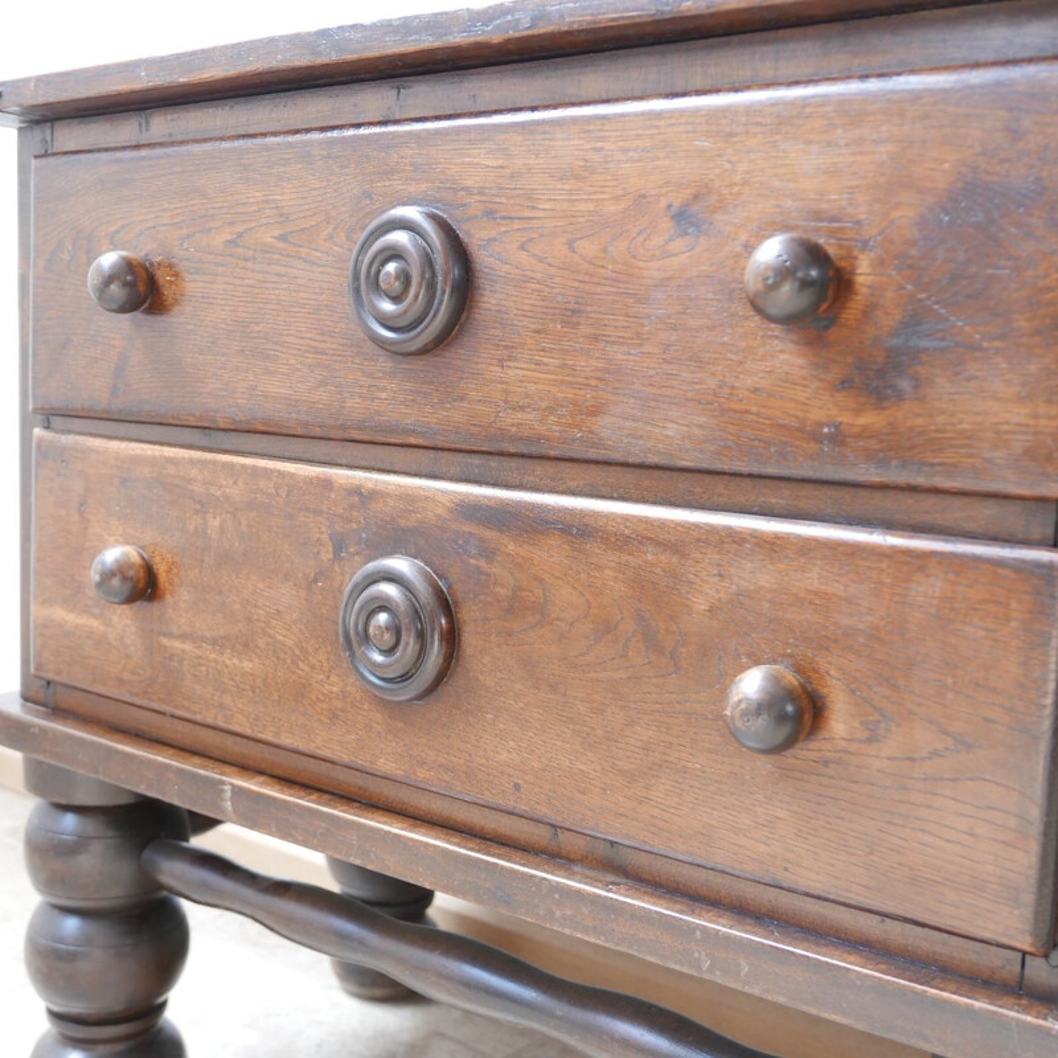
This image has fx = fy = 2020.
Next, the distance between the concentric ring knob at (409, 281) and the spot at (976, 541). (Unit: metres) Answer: About 0.386 metres apart.
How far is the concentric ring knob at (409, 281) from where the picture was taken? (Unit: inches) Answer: About 48.6 inches.
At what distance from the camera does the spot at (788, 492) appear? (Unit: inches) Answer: It's 44.5 inches away.
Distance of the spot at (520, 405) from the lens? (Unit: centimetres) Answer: Approximately 121.6 centimetres.
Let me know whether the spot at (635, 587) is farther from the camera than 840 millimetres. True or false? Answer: true
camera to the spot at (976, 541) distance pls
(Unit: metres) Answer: It's about 1.070 metres away.
